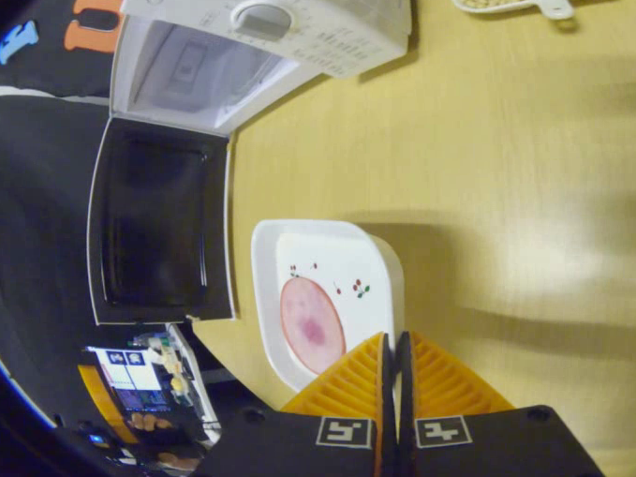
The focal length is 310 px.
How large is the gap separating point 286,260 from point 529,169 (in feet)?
0.612

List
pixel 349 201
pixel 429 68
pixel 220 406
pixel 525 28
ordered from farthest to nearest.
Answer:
pixel 220 406 > pixel 349 201 > pixel 429 68 > pixel 525 28

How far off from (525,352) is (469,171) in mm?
140

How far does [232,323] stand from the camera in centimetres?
51.7

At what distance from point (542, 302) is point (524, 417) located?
0.110m

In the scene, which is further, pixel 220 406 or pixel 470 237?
pixel 220 406

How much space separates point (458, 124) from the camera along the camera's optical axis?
0.176 metres

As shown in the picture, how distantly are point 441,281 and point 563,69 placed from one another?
184 mm

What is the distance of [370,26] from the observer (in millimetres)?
169

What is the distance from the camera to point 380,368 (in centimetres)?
11.1

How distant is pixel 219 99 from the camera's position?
0.440 metres

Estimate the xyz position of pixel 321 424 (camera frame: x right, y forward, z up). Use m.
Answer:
(-0.003, 0.069, -0.058)

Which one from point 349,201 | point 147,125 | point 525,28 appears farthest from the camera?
point 147,125

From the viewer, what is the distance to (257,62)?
1.189ft

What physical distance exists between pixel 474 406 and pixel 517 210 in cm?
12.9

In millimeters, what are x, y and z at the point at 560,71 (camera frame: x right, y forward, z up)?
(142, 111, 117)

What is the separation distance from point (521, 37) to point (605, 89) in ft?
0.252

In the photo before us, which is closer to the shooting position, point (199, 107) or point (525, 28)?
point (525, 28)

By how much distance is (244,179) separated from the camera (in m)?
0.454

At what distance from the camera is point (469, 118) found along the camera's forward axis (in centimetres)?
16.9

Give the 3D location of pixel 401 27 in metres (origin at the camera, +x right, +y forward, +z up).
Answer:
(0.057, 0.185, 0.199)

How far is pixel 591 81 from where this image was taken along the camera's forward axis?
0.096 m

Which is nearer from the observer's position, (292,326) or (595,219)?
(595,219)
